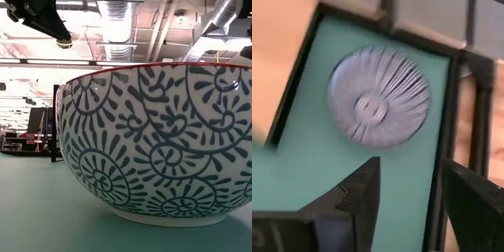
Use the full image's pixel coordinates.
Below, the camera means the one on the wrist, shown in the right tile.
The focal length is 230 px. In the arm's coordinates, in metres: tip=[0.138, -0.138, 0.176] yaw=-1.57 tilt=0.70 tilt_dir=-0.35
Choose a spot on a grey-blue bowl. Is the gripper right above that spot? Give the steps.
Grey-blue bowl: at (380, 97)
Where the gripper would land: (355, 183)
Offset right in the picture: about 0.030 m
Offset up in the picture: about 0.123 m
Picture right, in the arm's axes = (cos(yaw), sin(yaw)) = (cos(-1.57), sin(-1.57)) = (0.001, -1.000)
Picture up, in the arm's axes = (-sin(yaw), cos(yaw)) = (1.000, 0.001)
Move = offset right * picture right + offset up * picture up = 0.030 * (0.001, -1.000) + 0.123 * (1.000, 0.001) = (0.123, -0.030) m
Target = tip + move = (0.138, -0.138) + (0.123, -0.030) = (0.261, -0.168) m
Length of the move = sqrt(0.123^2 + (-0.030)^2) = 0.127 m
Lined up (within 0.02 m)? 0.127 >= 0.02, so no
